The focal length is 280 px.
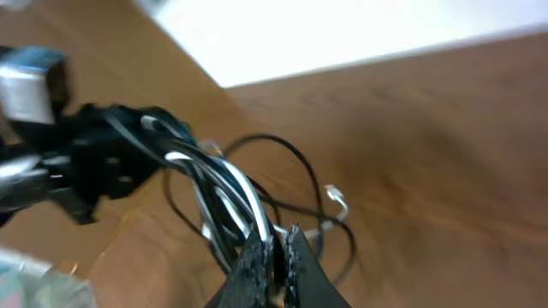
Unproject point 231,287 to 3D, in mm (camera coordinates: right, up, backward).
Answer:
(-9, -31, -64)

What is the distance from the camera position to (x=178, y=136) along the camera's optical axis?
9.03 inches

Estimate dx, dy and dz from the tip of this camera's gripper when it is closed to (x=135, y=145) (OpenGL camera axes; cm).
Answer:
(-10.9, 4.0, -12.8)

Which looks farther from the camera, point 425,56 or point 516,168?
point 425,56

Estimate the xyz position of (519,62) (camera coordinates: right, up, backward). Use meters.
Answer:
(0.366, 0.132, -0.407)

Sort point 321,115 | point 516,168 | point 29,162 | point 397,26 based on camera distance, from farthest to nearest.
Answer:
point 321,115, point 397,26, point 516,168, point 29,162

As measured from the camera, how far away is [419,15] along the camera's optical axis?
49.3 cm

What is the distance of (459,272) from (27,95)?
420 millimetres

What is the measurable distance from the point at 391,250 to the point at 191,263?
419mm

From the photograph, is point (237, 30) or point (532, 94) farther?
point (237, 30)

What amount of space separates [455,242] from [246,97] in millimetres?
745

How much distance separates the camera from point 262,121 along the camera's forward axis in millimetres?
771

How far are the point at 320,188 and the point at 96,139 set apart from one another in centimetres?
37.0

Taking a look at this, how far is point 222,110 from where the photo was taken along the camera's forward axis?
99.3 cm

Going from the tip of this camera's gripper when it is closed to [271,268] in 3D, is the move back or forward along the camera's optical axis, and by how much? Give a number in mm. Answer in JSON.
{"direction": "back", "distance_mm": 22}

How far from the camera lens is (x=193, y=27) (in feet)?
2.902

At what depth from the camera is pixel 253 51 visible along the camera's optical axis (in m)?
0.829

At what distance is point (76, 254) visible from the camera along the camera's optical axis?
0.867 m

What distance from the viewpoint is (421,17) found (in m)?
0.493

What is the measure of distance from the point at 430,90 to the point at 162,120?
448 millimetres

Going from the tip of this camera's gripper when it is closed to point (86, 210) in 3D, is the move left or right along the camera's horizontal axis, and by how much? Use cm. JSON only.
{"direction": "left", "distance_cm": 14.7}

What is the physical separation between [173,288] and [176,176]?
389 millimetres

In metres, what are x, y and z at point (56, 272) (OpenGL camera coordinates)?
(-0.662, -0.369, -0.846)

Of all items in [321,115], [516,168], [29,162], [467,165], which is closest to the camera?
[29,162]

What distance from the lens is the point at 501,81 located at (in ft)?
1.334

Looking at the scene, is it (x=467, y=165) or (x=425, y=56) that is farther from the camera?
(x=425, y=56)

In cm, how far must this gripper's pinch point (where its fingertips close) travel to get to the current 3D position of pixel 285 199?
44.6
